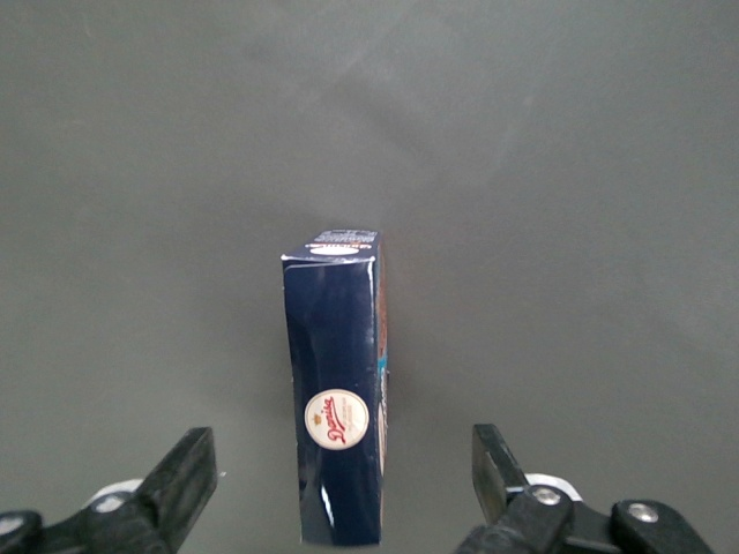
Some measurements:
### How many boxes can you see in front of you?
There is one box.

### Need to know the nearer one: the small dark-blue cardboard cookie box near (337,388) or the spot at (177,158). Answer in a sentence.
In this photo, of the small dark-blue cardboard cookie box near (337,388) and the spot at (177,158), the one closer to the camera is the small dark-blue cardboard cookie box near (337,388).

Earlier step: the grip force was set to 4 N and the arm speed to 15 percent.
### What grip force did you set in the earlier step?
The grip force was set to 4 N.

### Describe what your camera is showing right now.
A narrow dark-blue box with a round cream logo in red lettering stands on a plain grey surface, with two black gripper fingers at the lower left and right.

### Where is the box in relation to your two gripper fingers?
The box is between my two gripper fingers, a little beyond their tips.

### Give an estimate of the distance between the small dark-blue cardboard cookie box near (337,388) and the spot at (579,181). (Unit: centimeters) Answer in a sentence.
The estimated distance from the spot at (579,181) to the small dark-blue cardboard cookie box near (337,388) is 22 cm.

